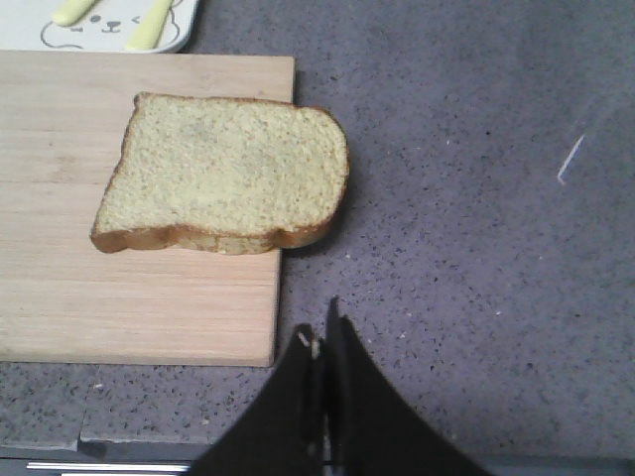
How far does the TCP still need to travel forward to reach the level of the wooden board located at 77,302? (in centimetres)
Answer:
13.6
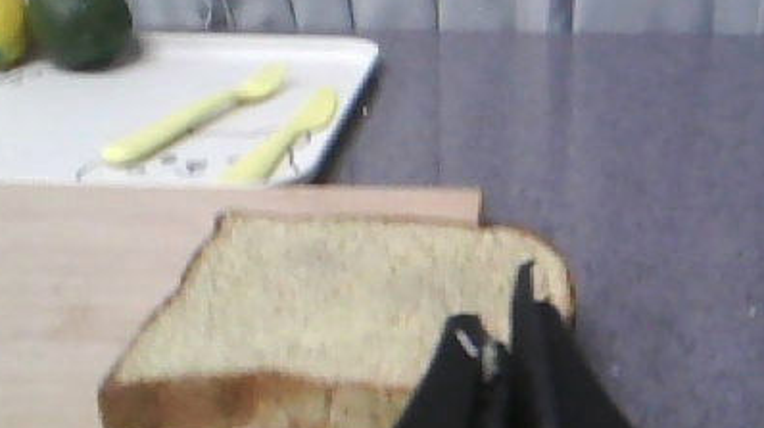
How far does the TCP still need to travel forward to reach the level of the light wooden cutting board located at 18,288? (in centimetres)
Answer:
22.2
